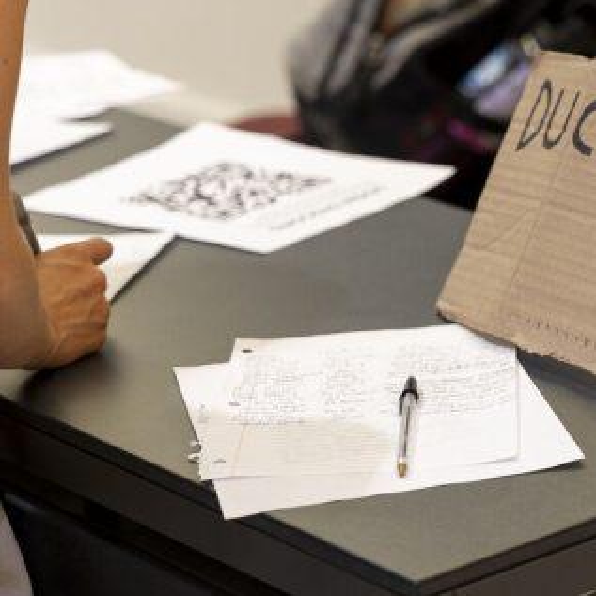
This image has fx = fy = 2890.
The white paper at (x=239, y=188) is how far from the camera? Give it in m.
2.43
